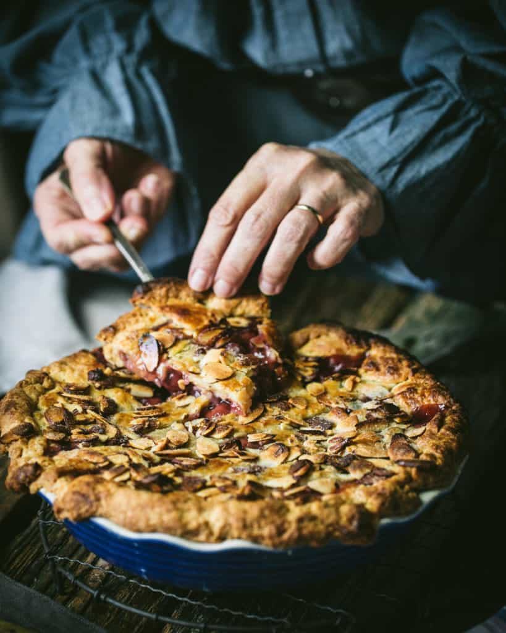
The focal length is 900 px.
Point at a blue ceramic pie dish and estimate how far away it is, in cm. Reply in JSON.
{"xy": [232, 555], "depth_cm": 47.4}
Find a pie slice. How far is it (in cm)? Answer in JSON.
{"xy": [198, 344], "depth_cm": 59.8}
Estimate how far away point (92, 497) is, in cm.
48.4
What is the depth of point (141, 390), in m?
0.58
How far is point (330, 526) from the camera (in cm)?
47.9
